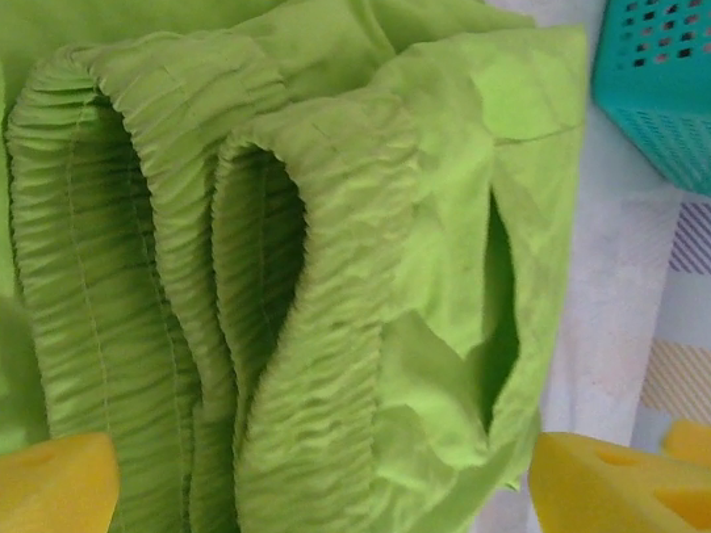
The lateral and vertical move bringing the gripper in line with the basket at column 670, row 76 is 0.22 meters right and 0.04 meters up.
Centering the claw on the green cloth at column 293, row 217 means moving it 0.01 meters left and 0.03 meters up.
For the fingertips to be even with the green cloth at column 293, row 217, the arm must advance 0.05 meters.
The camera sees the basket at a depth of 0.32 meters.
